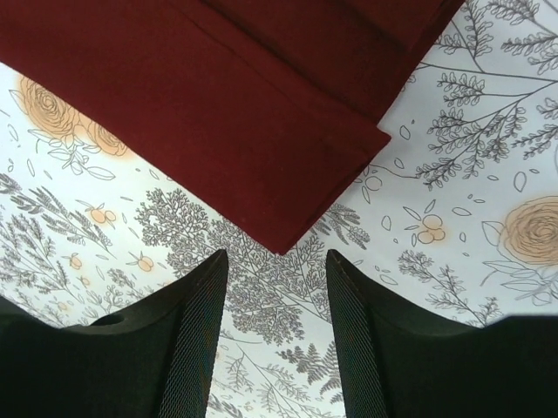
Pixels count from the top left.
### How far must the fingertips go to be at the maroon shirt at (227, 113)?
roughly 3.1 inches

